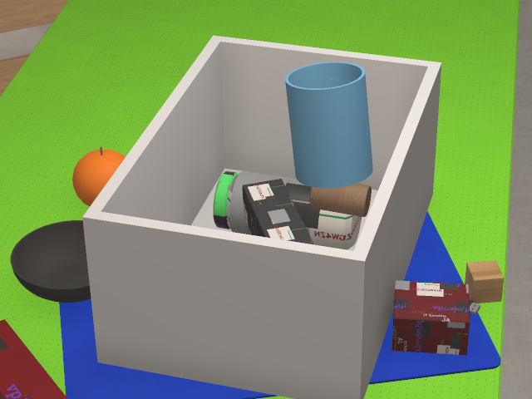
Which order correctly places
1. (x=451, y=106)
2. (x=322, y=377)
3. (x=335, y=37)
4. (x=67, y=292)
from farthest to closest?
(x=335, y=37), (x=451, y=106), (x=67, y=292), (x=322, y=377)

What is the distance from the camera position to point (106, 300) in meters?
1.249

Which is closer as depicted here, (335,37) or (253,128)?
(253,128)

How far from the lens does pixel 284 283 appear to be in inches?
46.37

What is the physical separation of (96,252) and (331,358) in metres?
0.235

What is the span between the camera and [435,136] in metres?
1.482

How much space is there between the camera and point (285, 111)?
4.986ft

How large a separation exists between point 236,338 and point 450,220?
1.217ft

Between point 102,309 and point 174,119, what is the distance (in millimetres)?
230

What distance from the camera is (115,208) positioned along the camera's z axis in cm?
124.5

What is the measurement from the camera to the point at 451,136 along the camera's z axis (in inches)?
65.02

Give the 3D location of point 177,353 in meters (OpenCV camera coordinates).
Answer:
(-0.083, 0.145, 1.260)

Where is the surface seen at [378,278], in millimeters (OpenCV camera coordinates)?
(104, 72, 1229)

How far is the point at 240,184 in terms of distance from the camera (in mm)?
1434

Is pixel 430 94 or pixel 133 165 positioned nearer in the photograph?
pixel 133 165

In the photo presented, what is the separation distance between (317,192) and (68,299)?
0.276 m

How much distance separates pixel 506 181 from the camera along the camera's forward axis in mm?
1564

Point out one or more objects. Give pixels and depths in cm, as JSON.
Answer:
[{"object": "bowl", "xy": [54, 262], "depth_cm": 142.4}, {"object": "cylinder", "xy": [342, 199], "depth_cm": 137.2}]
